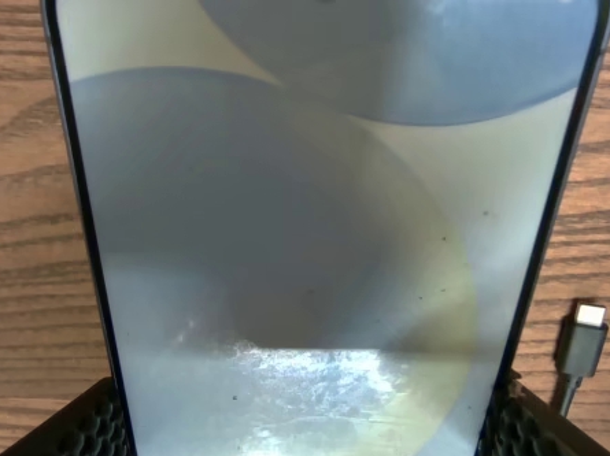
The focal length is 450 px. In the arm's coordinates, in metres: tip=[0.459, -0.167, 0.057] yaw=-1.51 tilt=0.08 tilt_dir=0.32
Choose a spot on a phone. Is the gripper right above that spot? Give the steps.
Phone: at (321, 143)
Where the gripper would land: (289, 404)
Offset right in the image ≈ 0.004 m
Offset up in the image ≈ 0.057 m
Image right, in the arm's axes = (cos(yaw), sin(yaw)) = (cos(-1.51), sin(-1.51)) = (0.061, -0.998)
Image up, in the arm's axes = (-sin(yaw), cos(yaw)) = (0.998, 0.061)
Move = offset right × image right + offset up × image up = 0.004 × (0.061, -0.998) + 0.057 × (0.998, 0.061) = (0.057, -0.001) m
New position = tip + move = (0.459, -0.167) + (0.057, -0.001) = (0.516, -0.168) m
Distance to move = √(0.057² + (-0.001)²) = 0.057 m
Lined up (within 0.02 m)? 0.057 ≥ 0.02, so no
